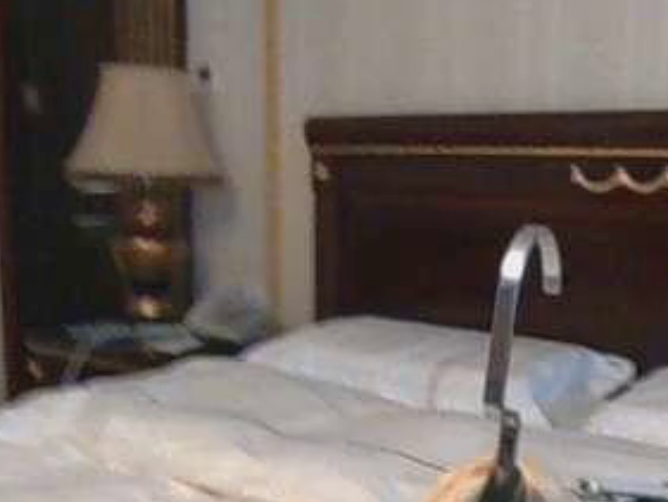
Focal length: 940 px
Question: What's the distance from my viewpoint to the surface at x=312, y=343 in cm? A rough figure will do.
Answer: 216

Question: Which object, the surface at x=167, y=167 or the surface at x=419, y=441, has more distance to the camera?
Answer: surface at x=167, y=167

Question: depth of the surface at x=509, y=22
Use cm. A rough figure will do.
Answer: 222

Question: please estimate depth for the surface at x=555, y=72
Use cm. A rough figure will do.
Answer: 215

